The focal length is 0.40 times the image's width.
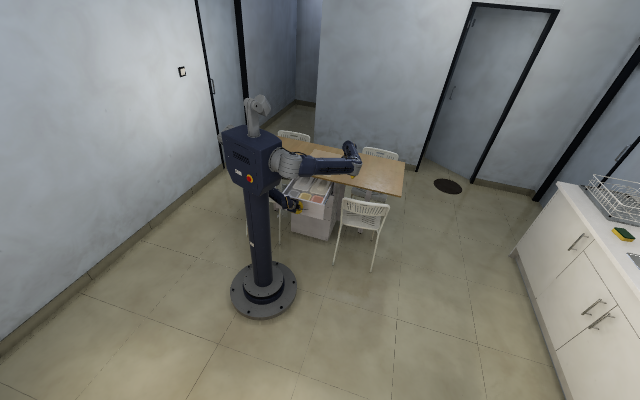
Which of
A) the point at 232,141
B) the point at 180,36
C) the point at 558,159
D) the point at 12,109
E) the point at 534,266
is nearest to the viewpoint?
the point at 232,141

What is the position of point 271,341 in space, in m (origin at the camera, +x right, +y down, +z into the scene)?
(-0.346, 1.010, 1.932)

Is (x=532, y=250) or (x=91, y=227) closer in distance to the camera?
(x=91, y=227)

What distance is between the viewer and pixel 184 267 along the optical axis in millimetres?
2372

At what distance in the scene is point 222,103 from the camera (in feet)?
11.209

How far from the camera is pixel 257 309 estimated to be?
2066 millimetres

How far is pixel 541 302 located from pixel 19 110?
3.739 m

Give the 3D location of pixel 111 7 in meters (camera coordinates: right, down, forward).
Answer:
(-1.442, -1.331, 1.872)

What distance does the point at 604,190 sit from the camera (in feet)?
7.060

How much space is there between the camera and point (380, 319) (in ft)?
6.972

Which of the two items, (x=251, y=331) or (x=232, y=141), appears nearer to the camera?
(x=232, y=141)

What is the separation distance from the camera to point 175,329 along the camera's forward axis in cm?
194.8

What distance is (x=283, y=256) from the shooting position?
2.551 metres

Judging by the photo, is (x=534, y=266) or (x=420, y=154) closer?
(x=534, y=266)

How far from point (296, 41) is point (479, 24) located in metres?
3.022

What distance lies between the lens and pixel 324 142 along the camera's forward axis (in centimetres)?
416.8

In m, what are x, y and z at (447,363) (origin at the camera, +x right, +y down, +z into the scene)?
(0.896, 1.149, 1.903)

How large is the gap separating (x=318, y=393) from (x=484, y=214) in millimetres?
2771

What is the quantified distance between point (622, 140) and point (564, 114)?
0.672 m

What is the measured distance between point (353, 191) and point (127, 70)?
2126 mm

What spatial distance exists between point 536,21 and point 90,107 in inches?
162.46

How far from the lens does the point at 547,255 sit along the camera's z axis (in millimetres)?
2190

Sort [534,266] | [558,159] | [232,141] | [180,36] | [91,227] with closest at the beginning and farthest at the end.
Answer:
[232,141], [91,227], [534,266], [180,36], [558,159]
